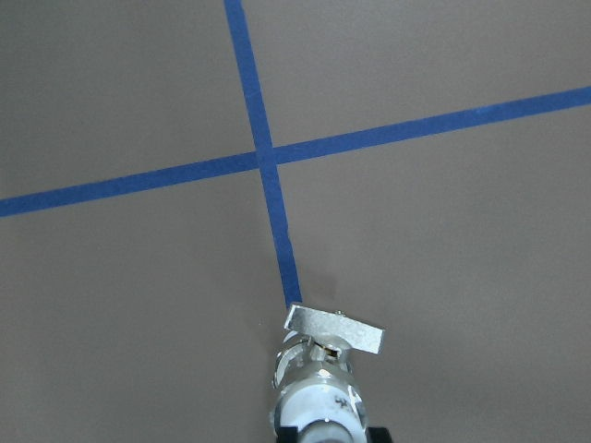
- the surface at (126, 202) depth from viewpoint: 24.3 centimetres
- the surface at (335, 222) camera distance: 24.5 centimetres
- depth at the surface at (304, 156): 24.1 centimetres
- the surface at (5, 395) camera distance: 25.5 centimetres
